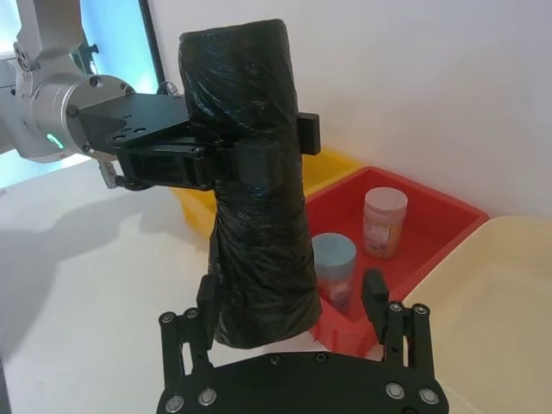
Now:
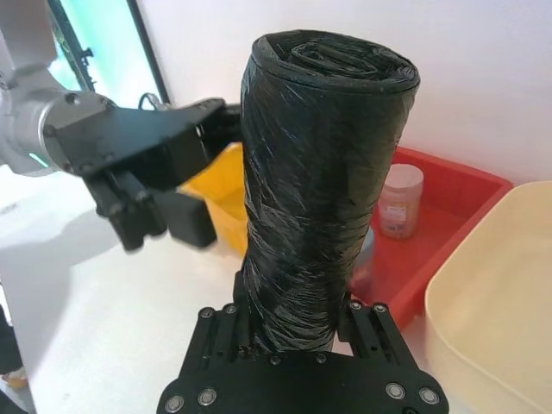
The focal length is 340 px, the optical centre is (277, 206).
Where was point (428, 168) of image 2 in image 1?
[411, 194]
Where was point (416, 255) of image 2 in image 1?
[394, 276]
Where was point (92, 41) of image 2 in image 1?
[98, 38]
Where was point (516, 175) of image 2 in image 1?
[492, 208]
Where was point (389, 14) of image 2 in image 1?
[387, 47]
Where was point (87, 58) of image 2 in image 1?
[92, 53]
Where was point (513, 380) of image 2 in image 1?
[473, 400]
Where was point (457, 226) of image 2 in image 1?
[435, 251]
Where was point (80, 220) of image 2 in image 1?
[72, 215]
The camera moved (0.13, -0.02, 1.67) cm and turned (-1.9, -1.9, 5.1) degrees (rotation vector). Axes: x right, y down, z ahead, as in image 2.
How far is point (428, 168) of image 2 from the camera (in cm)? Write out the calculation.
In image 1: (411, 194)
Lens distortion: small
Without the rotation = (411, 194) rotated by (1.9, 1.9, -5.1) degrees = (422, 170)
Disparity in x = 422 - 428 = -6 px, too small to triangulate
Estimated depth ≈ 42.9 cm
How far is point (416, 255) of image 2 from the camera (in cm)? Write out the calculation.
In image 1: (394, 276)
Lens distortion: small
Without the rotation = (394, 276) rotated by (1.9, 1.9, -5.1) degrees = (411, 254)
Disparity in x = 411 - 416 = -5 px, too small to triangulate
Estimated depth ≈ 39.2 cm
